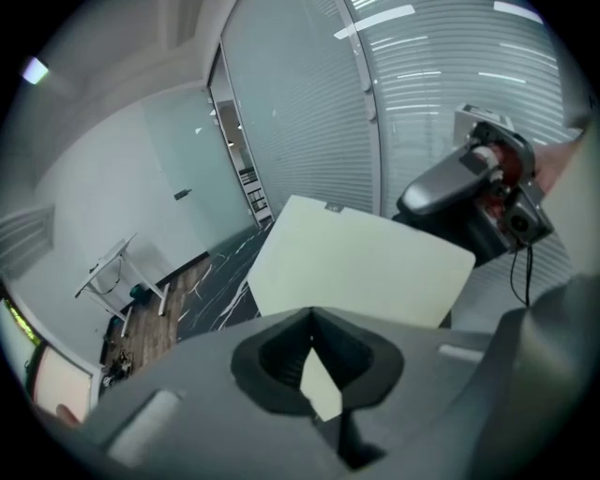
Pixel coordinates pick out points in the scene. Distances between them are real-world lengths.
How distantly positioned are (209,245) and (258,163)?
4.553 feet

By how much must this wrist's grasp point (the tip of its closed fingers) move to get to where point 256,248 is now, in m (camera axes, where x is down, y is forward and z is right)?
(-0.011, 0.449, -0.208)

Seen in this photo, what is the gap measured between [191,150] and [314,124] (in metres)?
1.712

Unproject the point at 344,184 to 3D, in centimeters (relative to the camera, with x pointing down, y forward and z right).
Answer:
(-25.3, 62.0, 18.1)

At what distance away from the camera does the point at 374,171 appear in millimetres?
455

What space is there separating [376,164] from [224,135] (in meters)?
2.028

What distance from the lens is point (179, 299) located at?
1304mm

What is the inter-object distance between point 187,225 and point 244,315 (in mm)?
1965

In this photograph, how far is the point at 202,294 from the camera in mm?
400

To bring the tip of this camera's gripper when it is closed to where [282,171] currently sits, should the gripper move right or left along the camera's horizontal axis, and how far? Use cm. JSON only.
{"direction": "left", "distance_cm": 16.5}

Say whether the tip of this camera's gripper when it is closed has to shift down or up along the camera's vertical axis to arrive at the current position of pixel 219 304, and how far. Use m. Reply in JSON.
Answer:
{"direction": "down", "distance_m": 0.142}

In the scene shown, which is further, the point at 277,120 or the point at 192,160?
the point at 192,160

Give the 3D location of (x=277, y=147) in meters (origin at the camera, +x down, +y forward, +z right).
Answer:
(-0.584, 0.808, -0.176)

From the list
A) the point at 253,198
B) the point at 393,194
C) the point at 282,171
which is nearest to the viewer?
the point at 393,194

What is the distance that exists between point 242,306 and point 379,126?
0.693 metres

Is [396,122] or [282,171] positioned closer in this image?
[396,122]

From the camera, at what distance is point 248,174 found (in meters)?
2.095

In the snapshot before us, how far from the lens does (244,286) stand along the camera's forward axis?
40.3 centimetres

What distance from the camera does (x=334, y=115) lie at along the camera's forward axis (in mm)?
449

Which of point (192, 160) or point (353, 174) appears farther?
point (192, 160)

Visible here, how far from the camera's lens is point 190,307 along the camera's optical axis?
0.360 m

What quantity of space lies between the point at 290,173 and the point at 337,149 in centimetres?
40.6

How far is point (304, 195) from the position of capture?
0.891 m

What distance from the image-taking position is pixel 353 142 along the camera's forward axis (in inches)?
18.41

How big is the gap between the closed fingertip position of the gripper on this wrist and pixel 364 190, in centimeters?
57.4

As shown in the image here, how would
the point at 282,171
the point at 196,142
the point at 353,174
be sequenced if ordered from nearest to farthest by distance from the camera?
the point at 353,174
the point at 282,171
the point at 196,142

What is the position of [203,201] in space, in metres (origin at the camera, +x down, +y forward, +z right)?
(-0.489, 1.582, -1.322)
